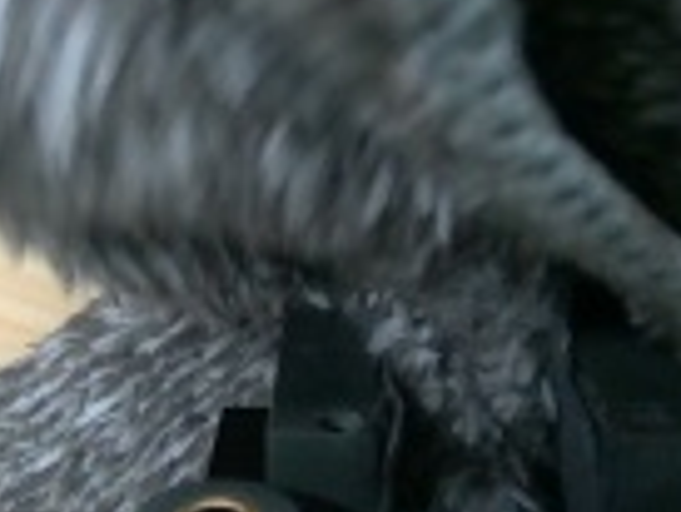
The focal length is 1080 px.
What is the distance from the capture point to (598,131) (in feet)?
0.282

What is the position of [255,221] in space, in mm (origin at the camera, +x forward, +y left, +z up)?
(92, 7, 3)

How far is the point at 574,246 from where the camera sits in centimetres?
8.2

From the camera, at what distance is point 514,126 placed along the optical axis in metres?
0.077

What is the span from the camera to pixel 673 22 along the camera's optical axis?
0.079 metres

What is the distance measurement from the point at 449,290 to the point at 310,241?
1.2cm

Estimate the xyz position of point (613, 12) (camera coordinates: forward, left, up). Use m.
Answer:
(0.081, -0.020, 0.018)

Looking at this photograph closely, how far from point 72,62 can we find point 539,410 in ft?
0.153

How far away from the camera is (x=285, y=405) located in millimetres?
78

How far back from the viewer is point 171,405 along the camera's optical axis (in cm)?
10.0

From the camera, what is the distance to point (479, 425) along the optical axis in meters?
0.087

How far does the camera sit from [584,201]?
79 mm

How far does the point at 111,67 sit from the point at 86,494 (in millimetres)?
38

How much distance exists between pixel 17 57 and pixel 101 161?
0.011 metres

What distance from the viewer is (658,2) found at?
7.9 cm

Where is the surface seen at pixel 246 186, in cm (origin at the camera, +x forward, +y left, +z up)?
(9.0, 0.8, 0.6)

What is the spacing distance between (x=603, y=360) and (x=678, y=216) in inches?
0.55
